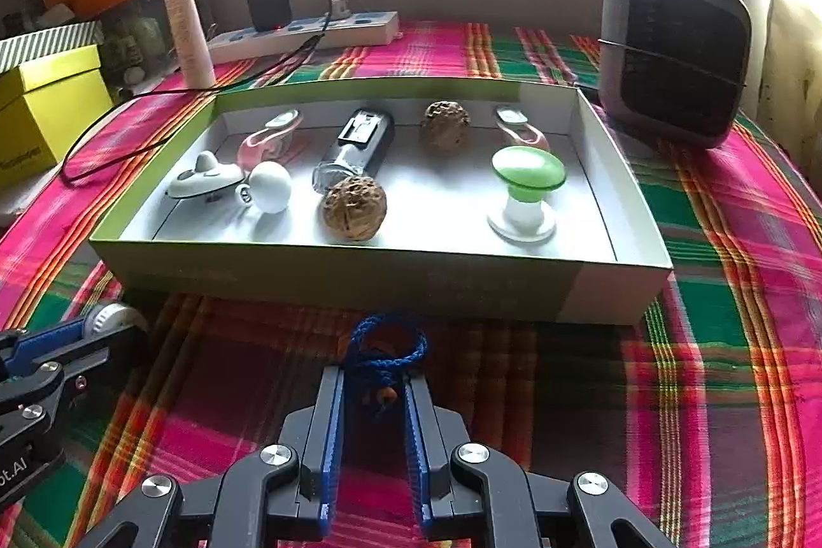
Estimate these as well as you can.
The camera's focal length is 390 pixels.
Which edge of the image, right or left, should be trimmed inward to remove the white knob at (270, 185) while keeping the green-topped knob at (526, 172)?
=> Left.
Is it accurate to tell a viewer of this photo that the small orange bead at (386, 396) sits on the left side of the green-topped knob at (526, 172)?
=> Yes.
